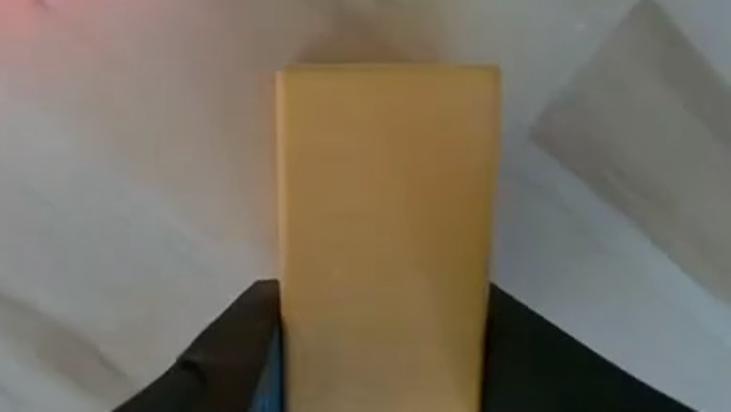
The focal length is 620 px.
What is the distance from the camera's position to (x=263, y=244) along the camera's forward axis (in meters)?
0.113

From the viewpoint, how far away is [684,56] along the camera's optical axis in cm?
11.2

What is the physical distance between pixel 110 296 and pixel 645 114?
103mm

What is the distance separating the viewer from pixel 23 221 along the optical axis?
4.29 inches

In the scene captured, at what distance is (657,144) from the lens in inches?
4.53

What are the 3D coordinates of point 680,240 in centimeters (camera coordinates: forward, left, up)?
(12.0, -5.8, -0.6)

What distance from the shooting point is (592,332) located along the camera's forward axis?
0.123 m

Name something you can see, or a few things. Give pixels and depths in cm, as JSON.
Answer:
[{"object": "orange rectangular block", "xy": [389, 263], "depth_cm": 8.4}]

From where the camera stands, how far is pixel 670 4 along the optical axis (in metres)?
0.109

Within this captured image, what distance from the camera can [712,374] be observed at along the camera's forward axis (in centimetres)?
12.7

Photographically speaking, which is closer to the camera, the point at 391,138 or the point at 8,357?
the point at 391,138

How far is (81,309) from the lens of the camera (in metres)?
0.114

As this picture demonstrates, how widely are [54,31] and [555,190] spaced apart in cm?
9.3

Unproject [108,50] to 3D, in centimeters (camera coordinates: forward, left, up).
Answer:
(10.3, 4.5, 2.7)

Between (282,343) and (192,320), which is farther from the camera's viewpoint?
(192,320)

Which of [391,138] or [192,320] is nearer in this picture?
[391,138]

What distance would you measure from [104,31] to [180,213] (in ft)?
0.112

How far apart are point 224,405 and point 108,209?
0.060 meters
